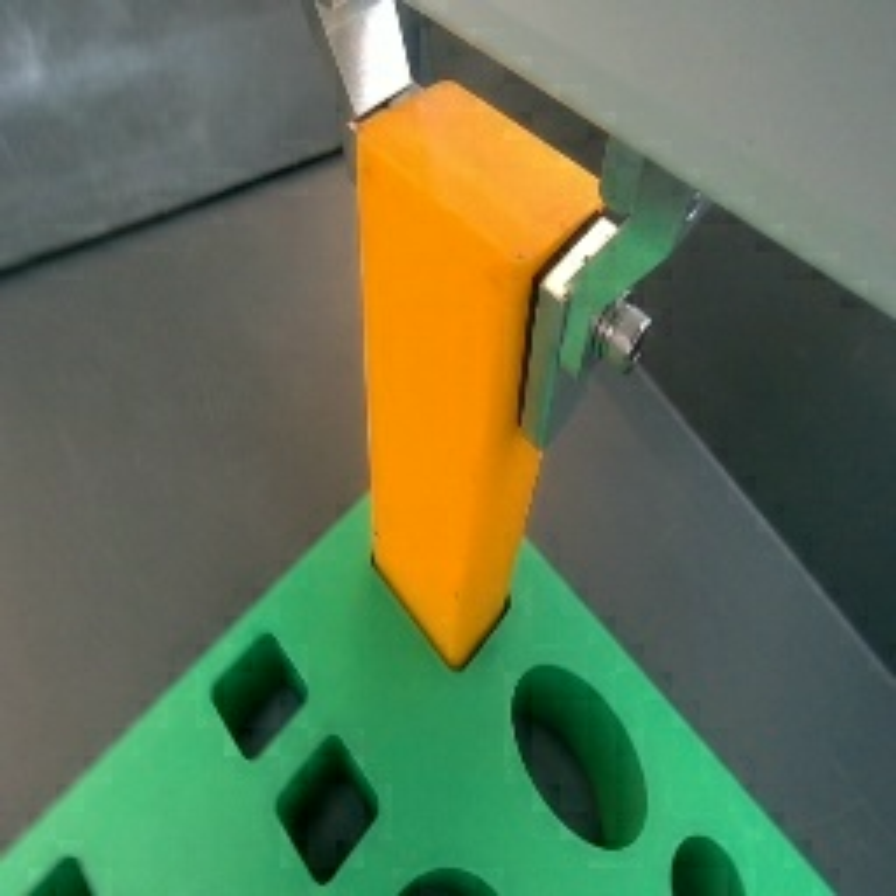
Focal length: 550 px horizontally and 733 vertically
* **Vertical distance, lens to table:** 10.0 inches
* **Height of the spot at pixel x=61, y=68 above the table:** 2.3 inches
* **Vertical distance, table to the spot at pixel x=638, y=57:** 8.7 inches
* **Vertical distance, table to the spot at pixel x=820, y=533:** 0.7 inches
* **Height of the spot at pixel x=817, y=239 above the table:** 8.5 inches
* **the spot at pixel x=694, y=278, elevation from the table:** 2.1 inches
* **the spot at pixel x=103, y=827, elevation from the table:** 1.9 inches
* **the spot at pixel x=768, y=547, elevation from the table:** 0.0 inches
